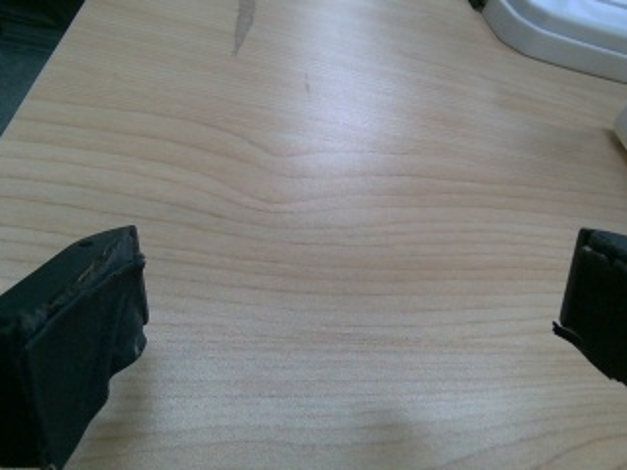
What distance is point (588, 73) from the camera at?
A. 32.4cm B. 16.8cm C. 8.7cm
A. 32.4cm
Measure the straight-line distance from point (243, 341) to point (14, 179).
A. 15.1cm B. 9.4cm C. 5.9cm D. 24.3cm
B. 9.4cm
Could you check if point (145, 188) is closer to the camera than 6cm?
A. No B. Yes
A. No
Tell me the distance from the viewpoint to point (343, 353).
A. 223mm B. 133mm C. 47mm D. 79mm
B. 133mm
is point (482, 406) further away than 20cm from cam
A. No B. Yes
A. No
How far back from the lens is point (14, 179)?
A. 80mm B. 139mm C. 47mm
B. 139mm
